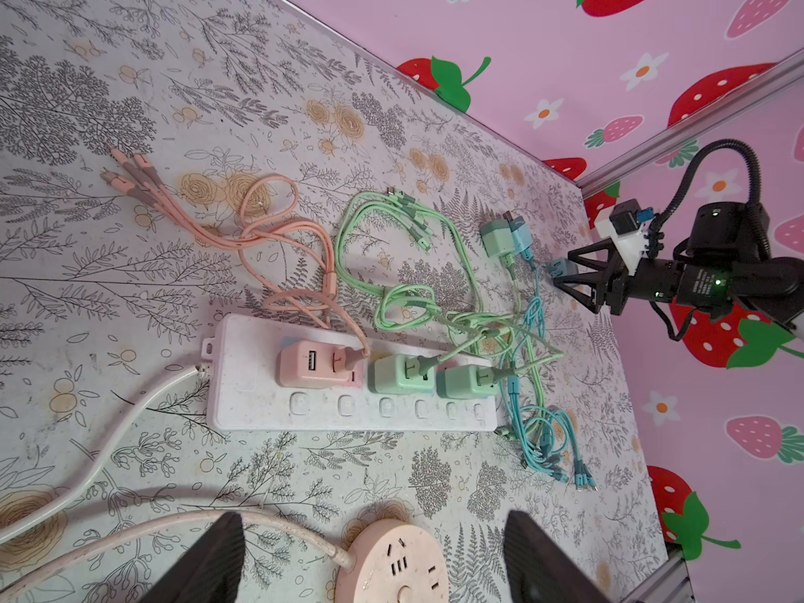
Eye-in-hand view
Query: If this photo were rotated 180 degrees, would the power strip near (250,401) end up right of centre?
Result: Yes
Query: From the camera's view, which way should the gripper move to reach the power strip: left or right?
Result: Left
